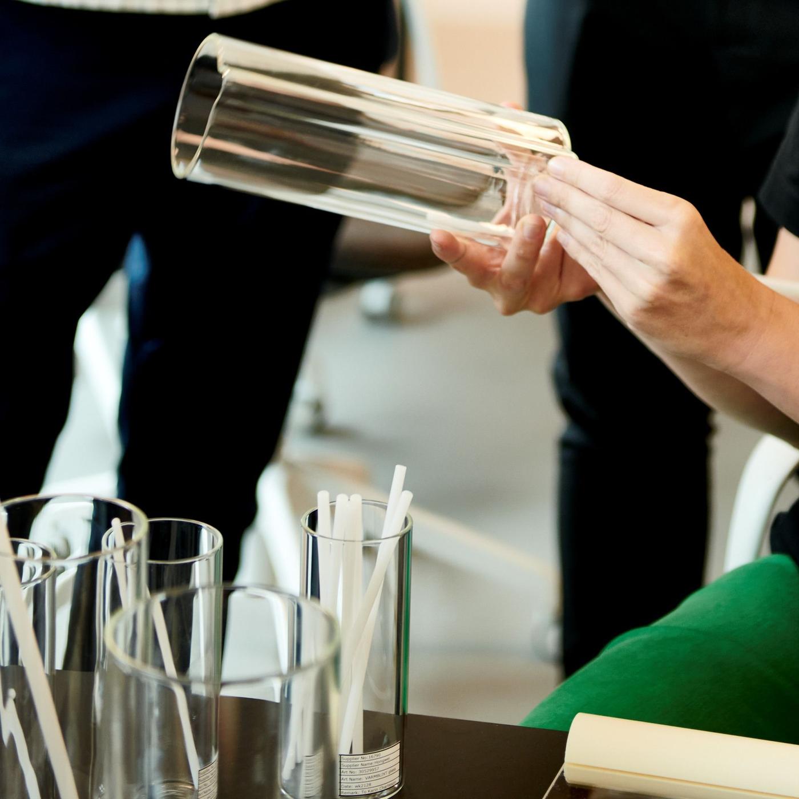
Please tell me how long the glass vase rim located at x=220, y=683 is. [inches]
4.3 inches

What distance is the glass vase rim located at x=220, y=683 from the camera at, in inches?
29.4 inches

